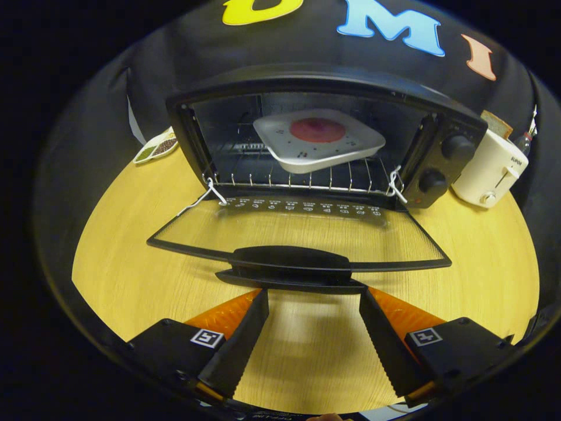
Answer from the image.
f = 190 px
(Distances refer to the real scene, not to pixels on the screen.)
What is the distance between pixel [262, 231] and pixel [205, 106], measured point to point? Tell me briefly.
Straight-line distance, pixel [262, 231] to pixel [205, 106]: 0.193 meters.
What's the camera depth reading for pixel [471, 241]? Tell me briefly.
Pixel [471, 241] lies at roughly 0.188 meters from the camera.
Can you see whether pixel [329, 216] or pixel [409, 132] is farther from the camera? Answer in a sentence.
In this photo, of pixel [329, 216] and pixel [409, 132], the more distant one is pixel [329, 216].
